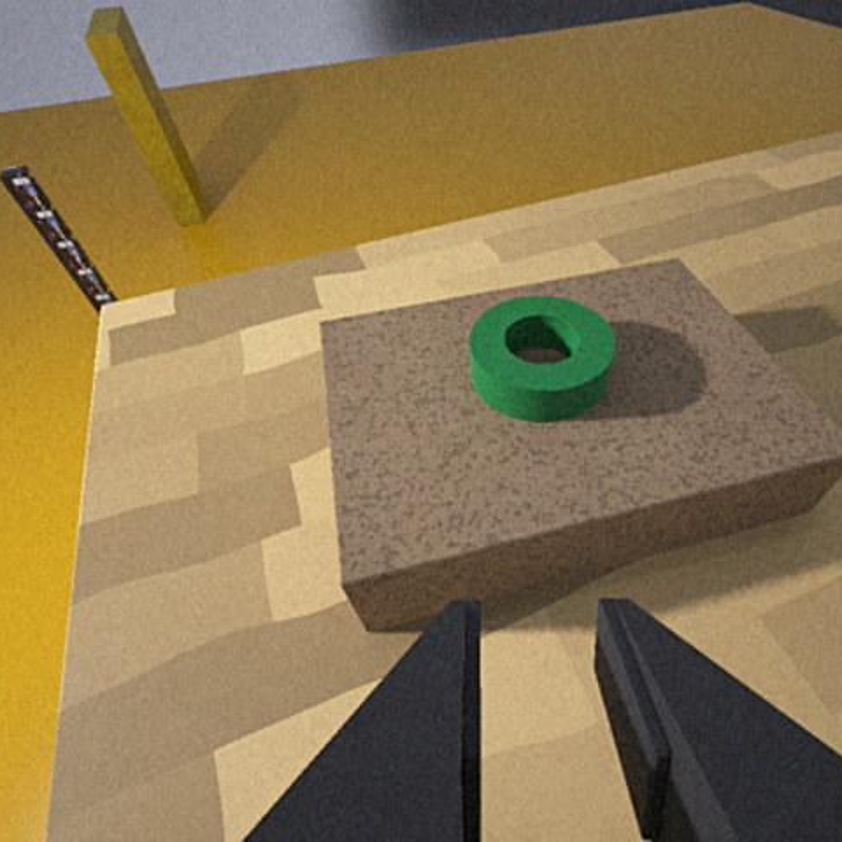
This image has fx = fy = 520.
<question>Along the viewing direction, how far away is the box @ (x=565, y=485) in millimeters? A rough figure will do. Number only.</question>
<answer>192</answer>
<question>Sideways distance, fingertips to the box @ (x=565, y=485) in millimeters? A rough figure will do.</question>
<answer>right: 22</answer>
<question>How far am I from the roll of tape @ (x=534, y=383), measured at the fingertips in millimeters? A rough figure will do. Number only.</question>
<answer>122</answer>
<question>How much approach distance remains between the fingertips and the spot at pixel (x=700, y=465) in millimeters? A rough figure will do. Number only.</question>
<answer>106</answer>
